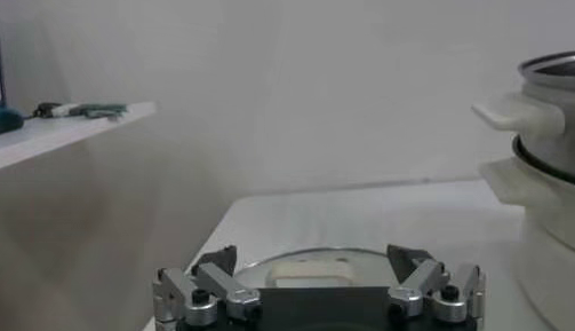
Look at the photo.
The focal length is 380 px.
[request] How far away does pixel (x=69, y=179) sit from the point where this was shot?
[reply] roughly 80.6 cm
[request] How far away does the cover at (x=313, y=266) sit from the point where this was shot?
[reply] roughly 34.6 cm
[request] How far away does pixel (x=249, y=219) sit from the point where this was shot?
[reply] roughly 62.9 cm
